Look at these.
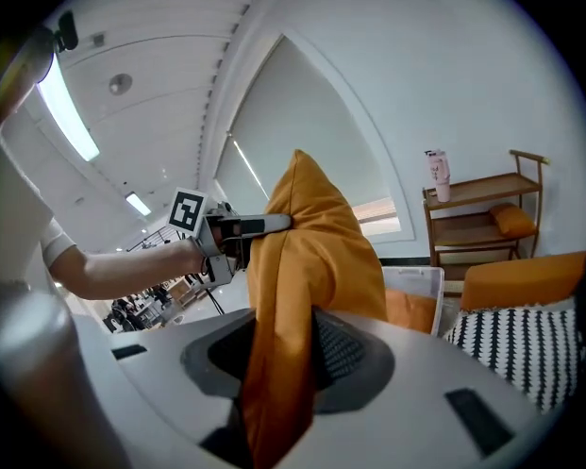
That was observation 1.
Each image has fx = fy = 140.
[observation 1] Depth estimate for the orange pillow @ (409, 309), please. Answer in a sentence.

Looking through the camera, the orange pillow @ (409, 309) is about 26.3 inches away.

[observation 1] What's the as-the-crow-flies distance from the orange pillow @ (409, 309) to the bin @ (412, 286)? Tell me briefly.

Straight-line distance, the orange pillow @ (409, 309) to the bin @ (412, 286): 6.7 inches.

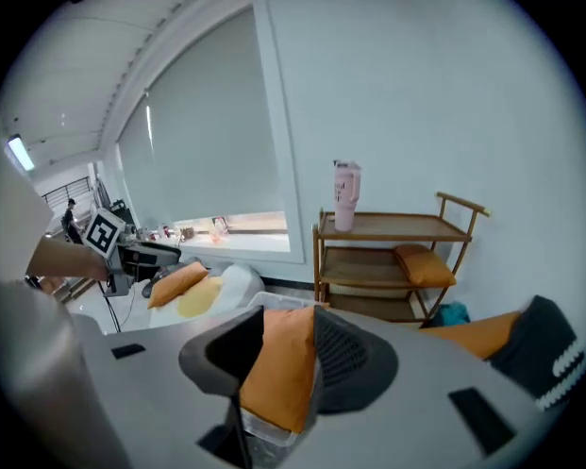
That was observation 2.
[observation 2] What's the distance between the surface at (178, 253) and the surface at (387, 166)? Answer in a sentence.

The straight-line distance between the surface at (178, 253) and the surface at (387, 166) is 35.2 inches.

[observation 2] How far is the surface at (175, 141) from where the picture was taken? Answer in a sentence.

The camera sees the surface at (175, 141) at a depth of 40.2 inches.

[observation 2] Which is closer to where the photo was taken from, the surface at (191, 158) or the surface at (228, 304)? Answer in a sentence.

Comparing how far the surface at (191, 158) and the surface at (228, 304) are from the camera, the nearer is the surface at (228, 304).

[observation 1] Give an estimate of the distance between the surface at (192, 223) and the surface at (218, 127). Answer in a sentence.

The surface at (218, 127) lies at a distance from the surface at (192, 223) of about 100.9 inches.

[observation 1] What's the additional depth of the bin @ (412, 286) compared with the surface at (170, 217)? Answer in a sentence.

Subtracting the depth of the surface at (170, 217) from that of the bin @ (412, 286) gives 22.9 inches.

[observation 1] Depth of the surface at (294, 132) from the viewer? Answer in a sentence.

The surface at (294, 132) has a depth from the camera of 50.6 inches.

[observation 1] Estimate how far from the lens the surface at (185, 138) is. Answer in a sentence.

The surface at (185, 138) sits 69.5 inches from the camera.

